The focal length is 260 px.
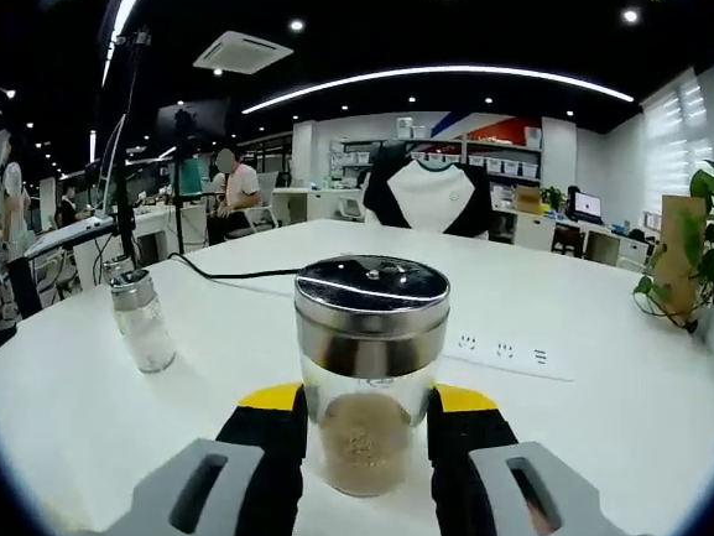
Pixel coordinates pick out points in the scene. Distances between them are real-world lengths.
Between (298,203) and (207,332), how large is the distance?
346.9cm

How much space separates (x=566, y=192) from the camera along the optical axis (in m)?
3.276

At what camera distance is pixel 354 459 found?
0.094 metres

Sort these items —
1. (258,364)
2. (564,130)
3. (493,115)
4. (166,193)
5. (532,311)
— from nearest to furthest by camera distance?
1. (258,364)
2. (532,311)
3. (166,193)
4. (564,130)
5. (493,115)

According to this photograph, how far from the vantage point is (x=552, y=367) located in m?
0.191

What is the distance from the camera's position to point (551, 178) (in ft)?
11.061

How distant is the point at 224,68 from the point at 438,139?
388.1cm

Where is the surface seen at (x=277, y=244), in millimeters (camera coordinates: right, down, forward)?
(-198, -59, 632)

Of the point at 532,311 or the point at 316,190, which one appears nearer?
the point at 532,311

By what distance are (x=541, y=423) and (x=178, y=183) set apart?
195.6cm

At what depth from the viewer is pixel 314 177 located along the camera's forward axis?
604.0cm

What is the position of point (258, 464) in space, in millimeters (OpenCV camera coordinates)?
(-26, 49, 48)

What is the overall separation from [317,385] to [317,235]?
0.664m

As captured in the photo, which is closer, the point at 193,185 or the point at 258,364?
the point at 258,364

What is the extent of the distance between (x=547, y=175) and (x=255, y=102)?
548.9cm

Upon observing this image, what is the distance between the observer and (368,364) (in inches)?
2.87

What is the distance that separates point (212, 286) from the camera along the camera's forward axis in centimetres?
37.0

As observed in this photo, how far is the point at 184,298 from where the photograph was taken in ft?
1.068

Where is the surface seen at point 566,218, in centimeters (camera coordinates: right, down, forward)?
(202.4, -48.8, 190.5)

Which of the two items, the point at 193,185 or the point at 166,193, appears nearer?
the point at 193,185

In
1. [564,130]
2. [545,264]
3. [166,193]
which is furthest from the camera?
[564,130]

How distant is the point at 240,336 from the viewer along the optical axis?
252 millimetres
